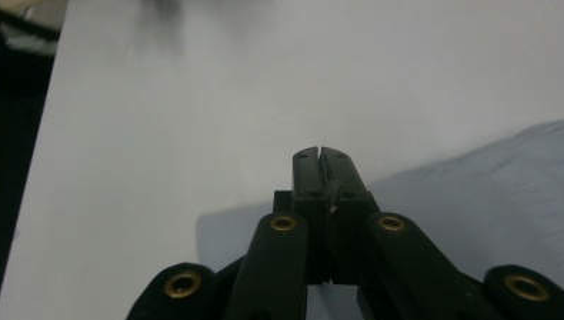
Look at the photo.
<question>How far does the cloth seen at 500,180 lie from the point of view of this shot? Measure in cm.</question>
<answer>17.4 cm</answer>
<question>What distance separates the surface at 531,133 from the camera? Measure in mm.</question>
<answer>187 mm</answer>
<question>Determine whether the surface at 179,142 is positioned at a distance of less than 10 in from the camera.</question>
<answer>yes</answer>
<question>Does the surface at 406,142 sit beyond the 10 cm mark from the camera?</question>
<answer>yes</answer>
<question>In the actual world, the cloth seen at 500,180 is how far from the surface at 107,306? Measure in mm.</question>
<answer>222 mm</answer>
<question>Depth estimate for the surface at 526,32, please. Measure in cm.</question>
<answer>25.3 cm</answer>
